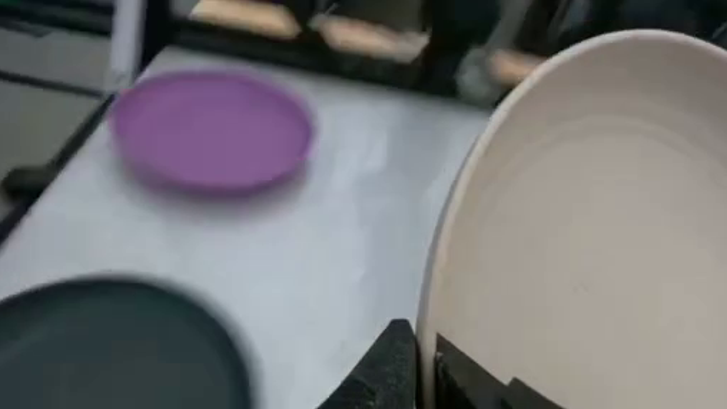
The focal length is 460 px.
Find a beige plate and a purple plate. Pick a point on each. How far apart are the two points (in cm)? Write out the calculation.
Beige plate: at (626, 269), depth ≈ 15.6 cm
Purple plate: at (212, 130), depth ≈ 46.4 cm
Gap in the image plane ≈ 27.5 cm
Depth gap = 46.4 - 15.6 = 30.8 cm
Straight-line distance = √(gap in the image plane² + depth gap²) = √(27.5² + 30.8²) = 41.3 cm
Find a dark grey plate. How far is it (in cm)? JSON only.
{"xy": [92, 356], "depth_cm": 29.4}
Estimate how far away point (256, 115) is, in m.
0.49
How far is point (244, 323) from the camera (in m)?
0.34
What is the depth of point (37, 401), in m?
0.28
